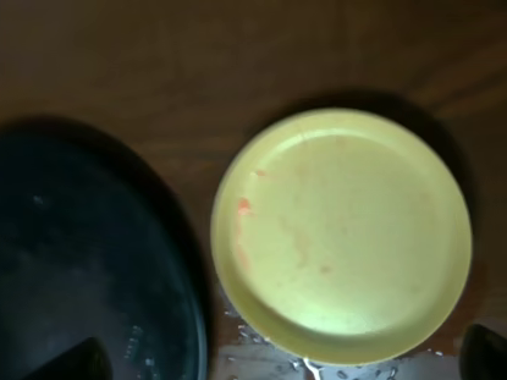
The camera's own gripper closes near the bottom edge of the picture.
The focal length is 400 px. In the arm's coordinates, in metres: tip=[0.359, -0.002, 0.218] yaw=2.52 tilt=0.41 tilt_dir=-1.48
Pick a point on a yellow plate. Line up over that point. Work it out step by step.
Yellow plate: at (341, 220)
Spot straight below the gripper: (353, 230)
Error right in the picture ≈ -0.010 m
Error up in the picture ≈ 0.007 m
Picture right, in the arm's axes = (cos(yaw), sin(yaw)) = (cos(2.52), sin(2.52)) = (-0.813, 0.582)
Picture up, in the arm's axes = (-sin(yaw), cos(yaw)) = (-0.582, -0.813)
Move = error right · picture right + error up · picture up = -0.010 · (-0.813, 0.582) + 0.007 · (-0.582, -0.813) = (0.004, -0.012) m
Goal = tip + move = (0.359, -0.002) + (0.004, -0.012) = (0.363, -0.014) m
Length of the move = √(0.004² + (-0.012)²) = 0.013 m
Already lined up (within 0.02 m)? 0.013 < 0.02, so yes
